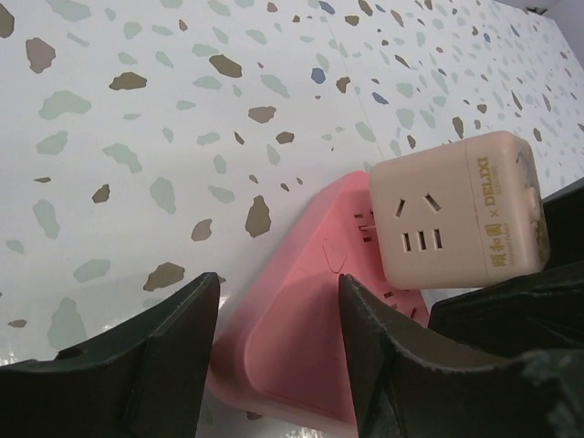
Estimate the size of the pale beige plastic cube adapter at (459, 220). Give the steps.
Actual span ≈ 5.4 cm
Opposite edges: (446, 145), (472, 286)
Apparent span = √((472 - 446)² + (286 - 145)²) = 143 px
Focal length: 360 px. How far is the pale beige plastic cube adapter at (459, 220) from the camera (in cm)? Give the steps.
Distance from the camera = focal length × actual span / apparent span = 360 × 5.4 / 143 = 13.6 cm
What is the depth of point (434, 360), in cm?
6.2
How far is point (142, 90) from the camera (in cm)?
19.0
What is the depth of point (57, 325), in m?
0.138
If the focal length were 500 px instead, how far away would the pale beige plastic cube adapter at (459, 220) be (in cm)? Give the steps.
Distance from the camera = focal length × actual span / apparent span = 500 × 5.4 / 143 = 18.9 cm
